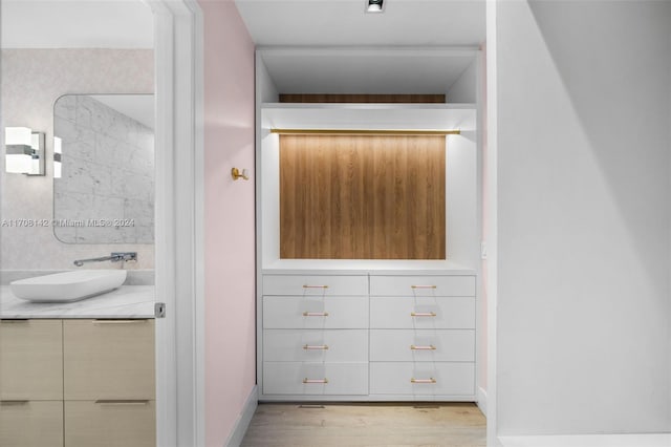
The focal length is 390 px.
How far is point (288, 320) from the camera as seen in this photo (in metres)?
2.68

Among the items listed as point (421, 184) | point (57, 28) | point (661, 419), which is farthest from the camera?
point (421, 184)

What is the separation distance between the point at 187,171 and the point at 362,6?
1.37 m

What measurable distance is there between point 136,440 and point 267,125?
207 centimetres

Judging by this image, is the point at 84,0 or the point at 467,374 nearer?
the point at 84,0

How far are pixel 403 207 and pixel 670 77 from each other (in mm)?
2674

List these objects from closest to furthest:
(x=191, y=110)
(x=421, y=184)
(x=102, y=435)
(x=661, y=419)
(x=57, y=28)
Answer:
(x=661, y=419) → (x=191, y=110) → (x=102, y=435) → (x=57, y=28) → (x=421, y=184)

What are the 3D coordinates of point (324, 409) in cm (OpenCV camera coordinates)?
(-7, 125, 261)

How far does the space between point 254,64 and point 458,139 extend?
1.61m

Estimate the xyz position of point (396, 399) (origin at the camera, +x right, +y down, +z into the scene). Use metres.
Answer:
(0.42, 1.20, 2.66)

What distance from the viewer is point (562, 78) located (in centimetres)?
70

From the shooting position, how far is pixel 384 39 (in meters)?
2.51

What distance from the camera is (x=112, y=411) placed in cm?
181

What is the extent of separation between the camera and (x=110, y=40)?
2422 millimetres

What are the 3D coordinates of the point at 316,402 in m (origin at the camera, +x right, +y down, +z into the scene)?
(-0.13, 1.24, 2.70)

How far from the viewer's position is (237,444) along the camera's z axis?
2150mm

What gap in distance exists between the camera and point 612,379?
693mm

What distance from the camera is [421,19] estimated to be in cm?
228

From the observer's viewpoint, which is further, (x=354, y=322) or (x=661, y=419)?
(x=354, y=322)

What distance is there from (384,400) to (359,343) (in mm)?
420

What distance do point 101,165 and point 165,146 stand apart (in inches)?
49.8

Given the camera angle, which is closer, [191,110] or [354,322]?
[191,110]

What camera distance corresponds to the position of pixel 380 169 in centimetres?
336
